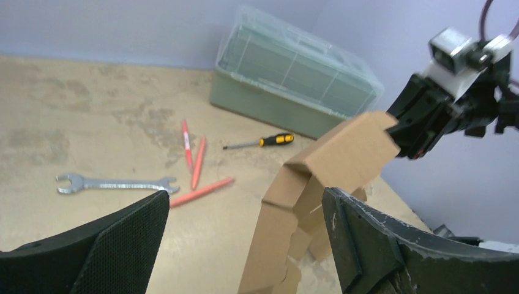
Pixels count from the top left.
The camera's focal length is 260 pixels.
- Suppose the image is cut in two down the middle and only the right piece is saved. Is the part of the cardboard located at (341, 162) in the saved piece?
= yes
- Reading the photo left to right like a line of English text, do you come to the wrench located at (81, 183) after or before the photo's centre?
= before
